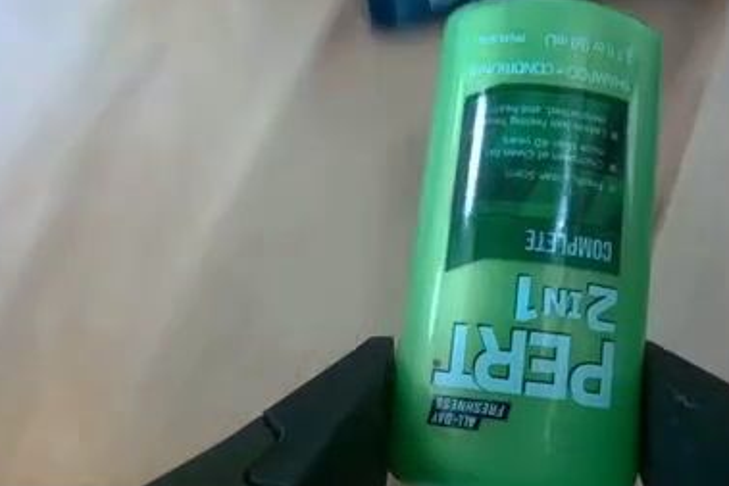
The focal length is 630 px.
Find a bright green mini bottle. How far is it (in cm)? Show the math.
Position in the image: (522, 339)
Edges: (408, 298), (644, 313)
Size in the image = √((644 − 408)² + (313 − 298)²) = 236 px
Actual size ≈ 3.7 cm
Distance = focal length × actual size ÷ size in the image = 630 × 3.7 ÷ 236 = 9.9 cm
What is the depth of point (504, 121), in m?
0.097
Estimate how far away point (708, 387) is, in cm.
8.4
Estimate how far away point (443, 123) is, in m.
0.104
